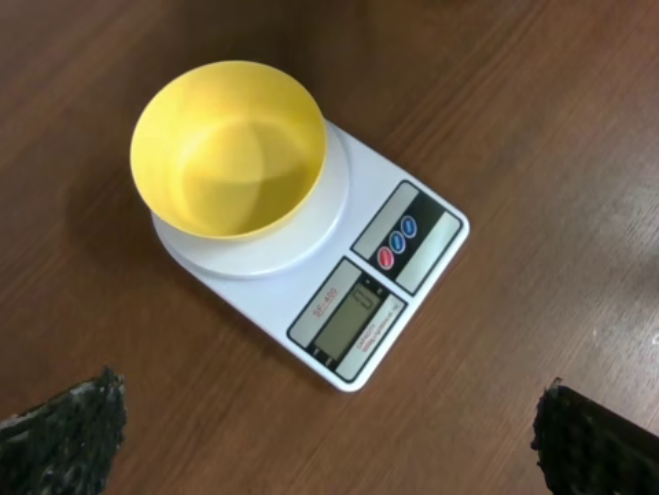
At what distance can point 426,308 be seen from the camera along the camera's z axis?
323 mm

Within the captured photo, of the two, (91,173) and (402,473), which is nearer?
(402,473)

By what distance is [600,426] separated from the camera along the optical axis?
0.076m

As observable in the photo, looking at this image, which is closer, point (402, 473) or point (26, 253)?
point (402, 473)

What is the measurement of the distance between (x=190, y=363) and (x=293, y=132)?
0.178 m

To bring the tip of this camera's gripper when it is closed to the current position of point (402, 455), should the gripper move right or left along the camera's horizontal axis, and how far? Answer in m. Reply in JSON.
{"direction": "right", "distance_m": 0.048}

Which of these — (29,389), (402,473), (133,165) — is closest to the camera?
(133,165)

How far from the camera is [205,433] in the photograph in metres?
0.304

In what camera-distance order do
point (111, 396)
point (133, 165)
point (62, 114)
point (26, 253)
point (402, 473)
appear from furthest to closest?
point (62, 114) → point (26, 253) → point (402, 473) → point (133, 165) → point (111, 396)

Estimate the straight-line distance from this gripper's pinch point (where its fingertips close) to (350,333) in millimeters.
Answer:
210

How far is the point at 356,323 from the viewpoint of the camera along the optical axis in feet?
0.999

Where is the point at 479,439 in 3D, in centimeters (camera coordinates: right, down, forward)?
(10.1, 12.9, 29.7)

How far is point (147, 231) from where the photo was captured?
1.143ft

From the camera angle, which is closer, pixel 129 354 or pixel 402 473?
pixel 402 473

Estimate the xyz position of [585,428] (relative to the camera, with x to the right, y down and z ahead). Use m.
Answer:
(0.047, 0.033, 0.080)

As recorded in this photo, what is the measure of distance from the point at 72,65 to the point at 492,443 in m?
0.460

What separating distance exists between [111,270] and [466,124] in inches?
11.95

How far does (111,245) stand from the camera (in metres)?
0.346

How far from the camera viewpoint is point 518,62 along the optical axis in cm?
38.3

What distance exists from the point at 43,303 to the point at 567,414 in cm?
36.0

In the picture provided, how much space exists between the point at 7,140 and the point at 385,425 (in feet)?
1.252

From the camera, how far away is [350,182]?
32.8 cm

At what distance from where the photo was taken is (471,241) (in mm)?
337

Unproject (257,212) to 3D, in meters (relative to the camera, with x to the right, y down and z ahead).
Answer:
(-0.048, -0.023, 0.301)

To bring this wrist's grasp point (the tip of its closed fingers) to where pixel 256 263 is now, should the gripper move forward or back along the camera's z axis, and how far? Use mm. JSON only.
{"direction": "forward", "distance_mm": 205}

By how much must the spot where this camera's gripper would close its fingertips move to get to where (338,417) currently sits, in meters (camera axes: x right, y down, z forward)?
(0.005, 0.082, 0.209)

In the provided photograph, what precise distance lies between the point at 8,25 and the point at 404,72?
0.366 meters
